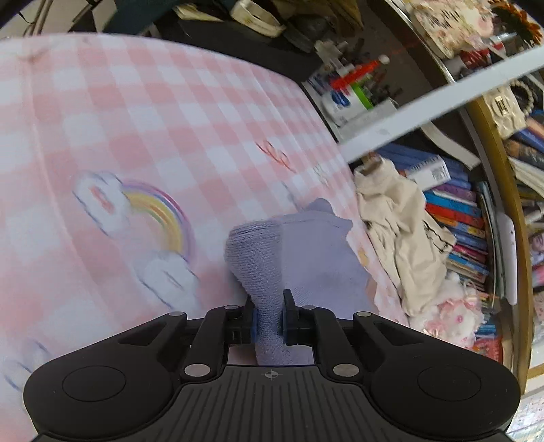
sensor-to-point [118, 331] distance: 10.2 centimetres.
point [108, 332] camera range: 9.8 centimetres.
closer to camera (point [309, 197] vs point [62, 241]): Point [62, 241].
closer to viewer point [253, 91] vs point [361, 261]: Point [253, 91].
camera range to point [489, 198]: 39.9 centimetres.
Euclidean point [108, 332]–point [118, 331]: 0.6 centimetres.
